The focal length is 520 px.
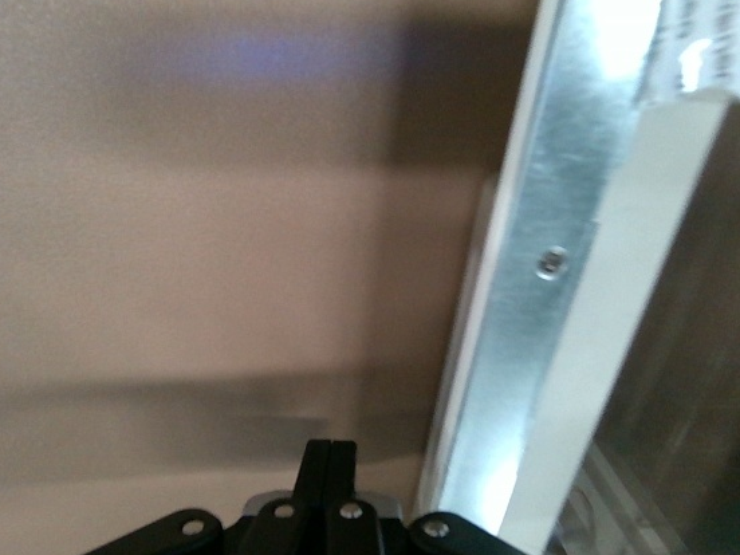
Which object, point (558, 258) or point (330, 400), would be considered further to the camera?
point (330, 400)

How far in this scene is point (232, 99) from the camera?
0.379 ft

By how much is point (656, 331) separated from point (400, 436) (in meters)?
0.091

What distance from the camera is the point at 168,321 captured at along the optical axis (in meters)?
0.137

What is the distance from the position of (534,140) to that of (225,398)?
110mm

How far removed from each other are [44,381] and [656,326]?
0.184 meters

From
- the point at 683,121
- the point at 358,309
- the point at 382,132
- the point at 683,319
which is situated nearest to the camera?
the point at 683,121

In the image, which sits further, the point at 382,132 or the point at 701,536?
the point at 701,536

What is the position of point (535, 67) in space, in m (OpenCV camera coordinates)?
(0.030, -0.038, 0.094)

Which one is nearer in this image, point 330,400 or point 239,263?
point 239,263

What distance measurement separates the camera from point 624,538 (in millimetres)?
214

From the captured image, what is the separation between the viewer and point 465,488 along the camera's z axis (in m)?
0.134

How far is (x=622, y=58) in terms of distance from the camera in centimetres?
9.1

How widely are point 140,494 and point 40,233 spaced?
0.089m

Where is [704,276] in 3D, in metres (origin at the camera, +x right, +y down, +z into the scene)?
(0.105, 0.000, 0.161)

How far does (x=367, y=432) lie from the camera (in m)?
0.168

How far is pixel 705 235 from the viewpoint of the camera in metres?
0.154

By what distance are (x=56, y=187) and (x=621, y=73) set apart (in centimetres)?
12.0

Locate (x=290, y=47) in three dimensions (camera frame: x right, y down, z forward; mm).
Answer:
(-17, -50, 113)

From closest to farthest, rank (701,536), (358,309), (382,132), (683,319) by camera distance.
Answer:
1. (382,132)
2. (358,309)
3. (683,319)
4. (701,536)

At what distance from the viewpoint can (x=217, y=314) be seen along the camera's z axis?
0.454ft

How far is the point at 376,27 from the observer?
11.4 cm

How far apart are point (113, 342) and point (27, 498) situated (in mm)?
64
